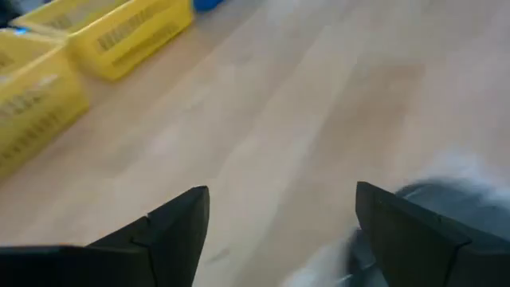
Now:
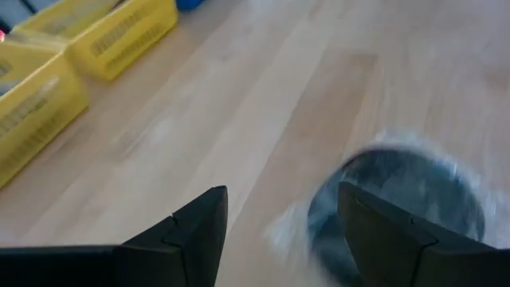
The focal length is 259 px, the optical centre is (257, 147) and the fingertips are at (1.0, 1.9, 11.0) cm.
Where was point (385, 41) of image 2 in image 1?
[431, 48]
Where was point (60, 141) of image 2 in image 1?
[57, 142]
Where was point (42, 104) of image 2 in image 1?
[39, 100]
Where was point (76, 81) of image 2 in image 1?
[76, 78]
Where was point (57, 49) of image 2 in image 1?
[56, 42]
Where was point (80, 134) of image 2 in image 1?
[79, 136]
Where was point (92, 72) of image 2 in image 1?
[95, 70]
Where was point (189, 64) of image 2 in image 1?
[202, 68]
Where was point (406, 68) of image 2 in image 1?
[460, 81]
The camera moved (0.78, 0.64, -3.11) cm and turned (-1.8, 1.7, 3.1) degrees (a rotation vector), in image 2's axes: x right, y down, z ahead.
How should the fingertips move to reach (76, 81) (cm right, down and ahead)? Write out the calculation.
Match in image 1: (76, 78)
Lens distortion: small
Corrected for the turn = (76, 78) rotated by (1.8, -1.7, -3.1) degrees = (59, 78)
Disparity in x = 59 - 76 = -17 px
Pixels from centre = 59 - 257 = -198 px
Depth = (focal length * move right - pixels from centre * move ahead) / disparity = (259 * 0.78 - (-198) * (-3.11)) / (-17) = (202.02 - 615.78) / (-17) = -413.76 / (-17) = 24.3 cm
Right of the camera = (x - centre x) * depth / focal length = (76 - 257) * 24.3 / 259 = -17.0 cm
Down from the camera = (y - centre y) * depth / focal length = (81 - 147) * 24.3 / 259 = -6.2 cm
From the fingertips = (right, down, depth) - fingertips = (-17.0, -6.2, 24.3) - (1.0, 1.9, 11.0) = (-18.0, -8.1, 13.3) cm
Would the fingertips close on that exact spot? no
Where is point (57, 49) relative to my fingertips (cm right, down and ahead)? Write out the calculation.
Match in image 1: (56, 42)
Lens distortion: small
Corrected for the turn = (56, 42) rotated by (1.8, -1.7, -3.1) degrees = (35, 41)
Disparity in x = 35 - 57 = -22 px
Pixels from centre = 35 - 257 = -222 px
Depth = (focal length * move right - pixels from centre * move ahead) / disparity = (259 * 0.78 - (-222) * (-3.11)) / (-22) = (202.02 - 690.42) / (-22) = -488.4 / (-22) = 22.2 cm
Right of the camera ≈ -17.3 cm
Down from the camera ≈ -8.5 cm
From the fingertips = (right, down, depth) - fingertips = (-17.3, -8.5, 22.2) - (1.0, 1.9, 11.0) = (-18.3, -10.4, 11.2) cm
Would the fingertips close on that exact spot? no
